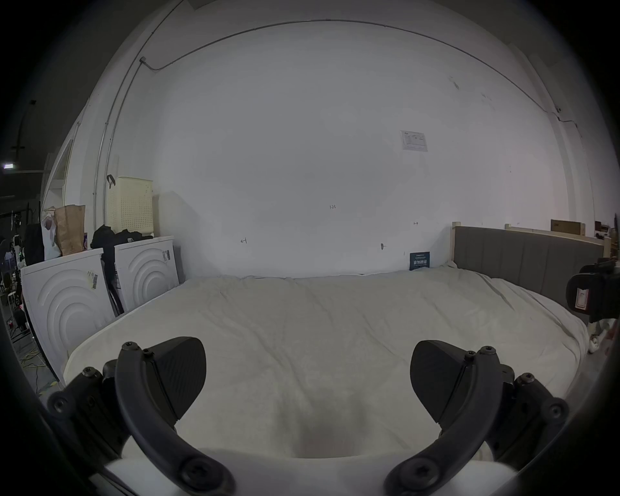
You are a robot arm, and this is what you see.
What's the range from the camera to pixel (425, 274)?
Options: 303 mm | 1817 mm | 1000 mm | 550 mm
Answer: 1000 mm
From where this photo was taken, how far away is pixel (424, 173)?
Options: 1123 mm | 572 mm | 292 mm
Answer: 1123 mm
Tell me the distance from the viewpoint to pixel (216, 245).
Options: 1289 mm | 427 mm | 246 mm | 742 mm
Answer: 1289 mm
Please determine whether pixel (442, 379) is closer to the camera than pixel (404, 324).
Options: Yes | No
Answer: Yes
How far off is pixel (432, 177) from whoever took this picture?
Options: 1122 mm | 539 mm | 777 mm
Answer: 1122 mm
Estimate depth: pixel (287, 115).
Options: 1119 mm | 553 mm
Answer: 1119 mm
